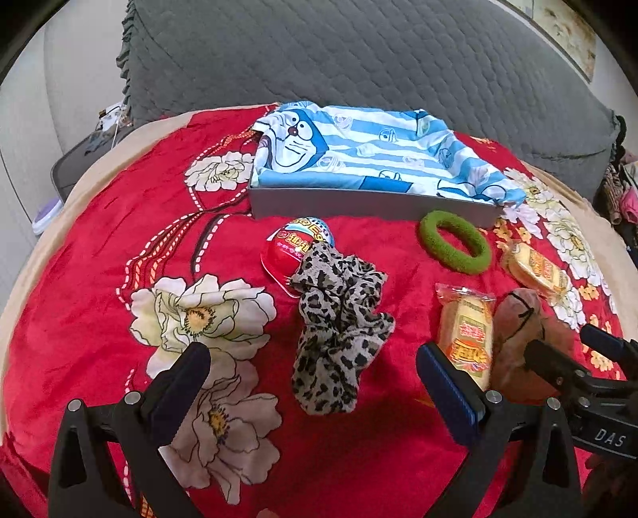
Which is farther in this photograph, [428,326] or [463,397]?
[428,326]

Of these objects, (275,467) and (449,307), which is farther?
(449,307)

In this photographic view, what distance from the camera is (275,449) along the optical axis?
114 millimetres

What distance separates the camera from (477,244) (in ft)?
0.706

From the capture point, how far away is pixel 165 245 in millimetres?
193

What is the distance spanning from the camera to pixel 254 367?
153 mm

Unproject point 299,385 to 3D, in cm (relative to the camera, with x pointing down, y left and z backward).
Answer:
(6.1, 0.9, -12.5)

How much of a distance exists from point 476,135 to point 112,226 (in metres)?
0.889

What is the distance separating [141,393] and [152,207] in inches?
9.30

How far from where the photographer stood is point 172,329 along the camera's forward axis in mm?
166

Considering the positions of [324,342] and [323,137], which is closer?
[324,342]

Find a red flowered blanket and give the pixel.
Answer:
[99, 259]

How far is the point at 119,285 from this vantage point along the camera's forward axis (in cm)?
16.6

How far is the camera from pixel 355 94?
0.509m

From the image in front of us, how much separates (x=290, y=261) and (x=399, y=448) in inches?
5.87

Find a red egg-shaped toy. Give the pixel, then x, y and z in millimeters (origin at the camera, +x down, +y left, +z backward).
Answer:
(293, 248), at (-18, 16, -180)

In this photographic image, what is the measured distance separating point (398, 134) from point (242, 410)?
0.457 metres

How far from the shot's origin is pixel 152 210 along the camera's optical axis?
0.225 metres

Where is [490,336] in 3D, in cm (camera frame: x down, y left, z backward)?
(4.6, -12.6, -14.1)

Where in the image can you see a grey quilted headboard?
(359, 52)
